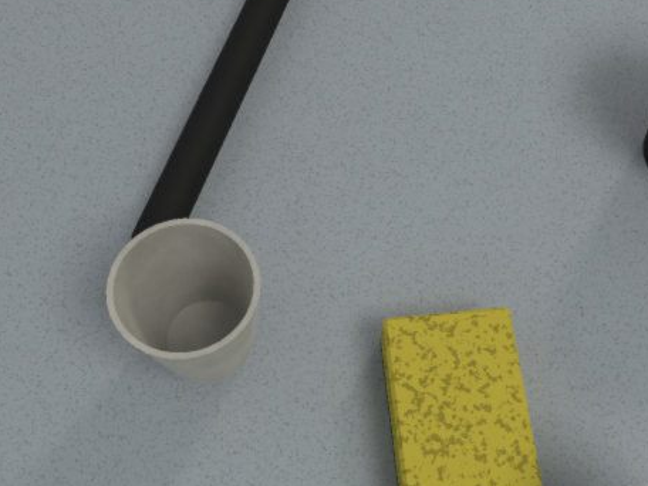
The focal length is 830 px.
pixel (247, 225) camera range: 0.507 metres
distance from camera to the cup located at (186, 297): 0.474 metres
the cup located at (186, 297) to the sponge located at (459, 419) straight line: 0.166 metres
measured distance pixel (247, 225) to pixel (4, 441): 0.176 metres
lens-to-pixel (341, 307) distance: 0.485 metres
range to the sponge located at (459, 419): 0.423 metres
